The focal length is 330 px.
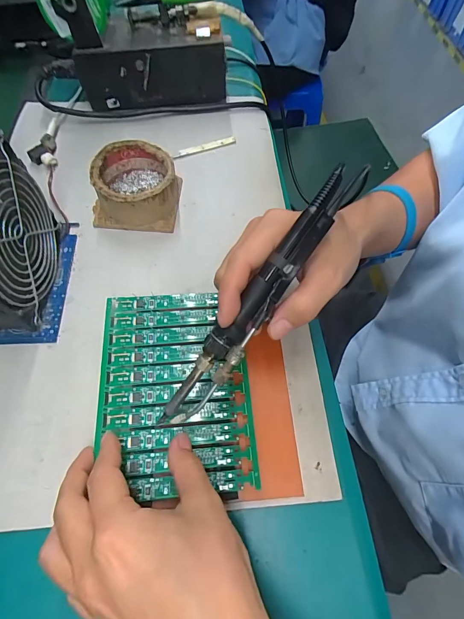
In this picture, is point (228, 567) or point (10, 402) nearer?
point (228, 567)

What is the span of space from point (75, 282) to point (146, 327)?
9.5 centimetres

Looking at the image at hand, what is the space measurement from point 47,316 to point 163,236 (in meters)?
0.14

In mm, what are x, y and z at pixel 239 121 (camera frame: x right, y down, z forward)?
(9, -249, 443)

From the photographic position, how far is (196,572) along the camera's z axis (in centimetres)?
16.4

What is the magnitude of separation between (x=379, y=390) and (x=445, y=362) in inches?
3.11

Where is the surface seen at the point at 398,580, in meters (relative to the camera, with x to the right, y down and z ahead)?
(0.205, 0.332, 0.410)

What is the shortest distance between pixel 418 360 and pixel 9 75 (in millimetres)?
661

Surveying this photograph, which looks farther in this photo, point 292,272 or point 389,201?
point 389,201

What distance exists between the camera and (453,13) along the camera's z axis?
75.62 inches

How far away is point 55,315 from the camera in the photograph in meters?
0.31

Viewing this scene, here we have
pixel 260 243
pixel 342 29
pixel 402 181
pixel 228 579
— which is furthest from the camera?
pixel 342 29

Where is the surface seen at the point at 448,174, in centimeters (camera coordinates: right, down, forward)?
(20.0, -12.4, 30.9)

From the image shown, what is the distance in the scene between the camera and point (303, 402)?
11.06 inches

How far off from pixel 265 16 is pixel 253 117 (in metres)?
0.65

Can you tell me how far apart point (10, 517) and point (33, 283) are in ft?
0.58

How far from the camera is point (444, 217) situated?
0.31 meters

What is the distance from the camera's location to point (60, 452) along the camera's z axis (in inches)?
10.16

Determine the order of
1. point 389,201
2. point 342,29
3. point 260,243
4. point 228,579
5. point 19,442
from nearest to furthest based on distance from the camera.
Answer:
point 228,579 → point 260,243 → point 19,442 → point 389,201 → point 342,29

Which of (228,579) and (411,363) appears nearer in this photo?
(228,579)

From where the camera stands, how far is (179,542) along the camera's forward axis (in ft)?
0.56

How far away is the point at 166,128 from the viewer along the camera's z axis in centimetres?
44.8

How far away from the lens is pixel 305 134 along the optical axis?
2.794ft
